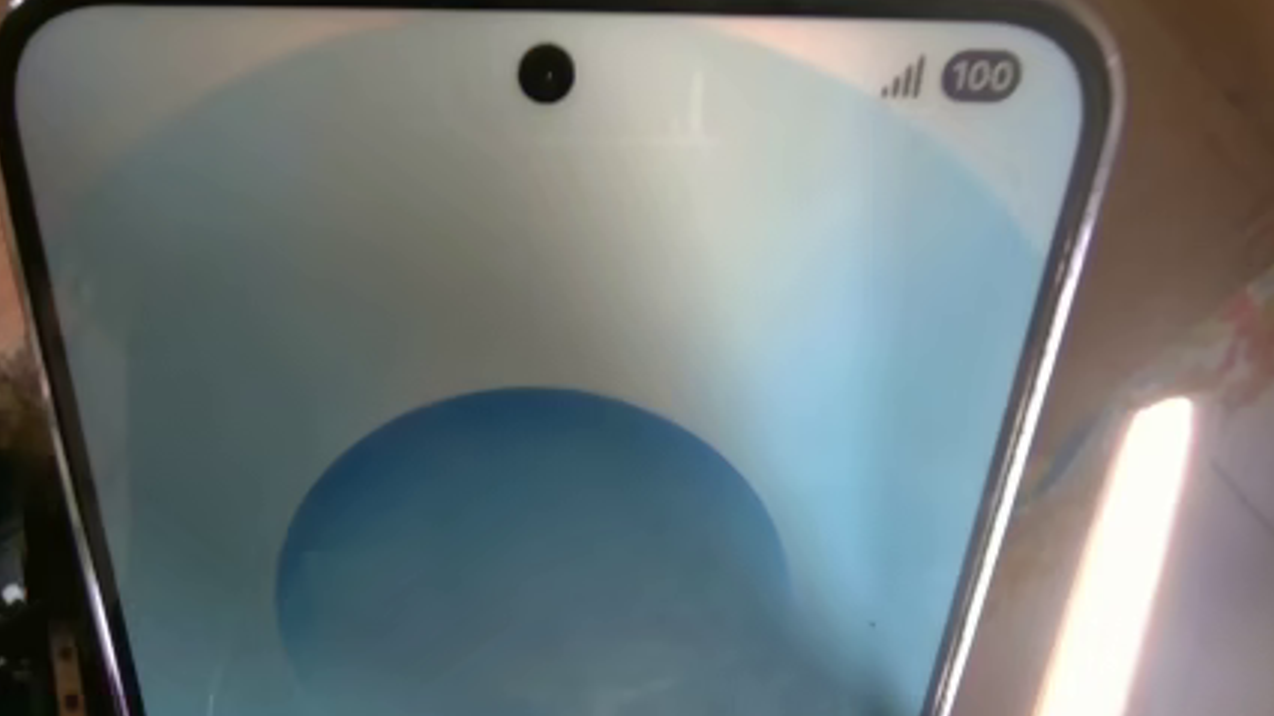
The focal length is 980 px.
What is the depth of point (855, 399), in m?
0.071
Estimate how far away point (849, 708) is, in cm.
8.2
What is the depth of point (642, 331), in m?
0.069
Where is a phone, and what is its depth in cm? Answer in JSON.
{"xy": [550, 271], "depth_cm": 6.8}
